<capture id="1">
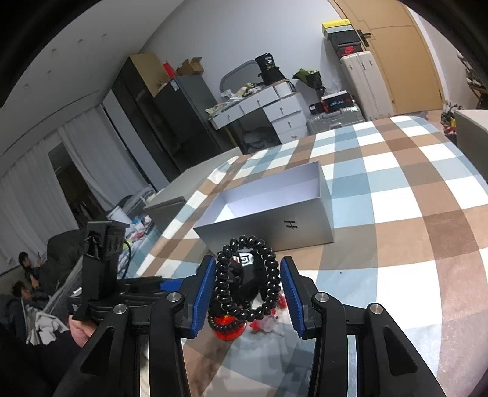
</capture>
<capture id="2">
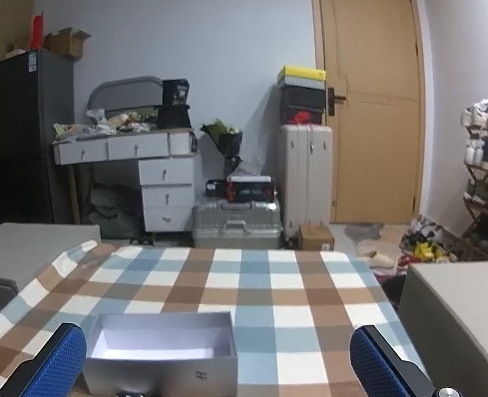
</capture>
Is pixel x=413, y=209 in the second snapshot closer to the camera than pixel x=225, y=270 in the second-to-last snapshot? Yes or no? No.
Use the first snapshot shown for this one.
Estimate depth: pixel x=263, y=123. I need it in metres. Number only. 2.09
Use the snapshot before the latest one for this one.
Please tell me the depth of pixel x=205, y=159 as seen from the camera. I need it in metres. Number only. 2.28
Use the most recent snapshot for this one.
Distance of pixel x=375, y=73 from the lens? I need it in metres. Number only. 2.14
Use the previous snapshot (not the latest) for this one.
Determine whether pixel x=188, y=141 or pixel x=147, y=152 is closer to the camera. pixel x=188, y=141
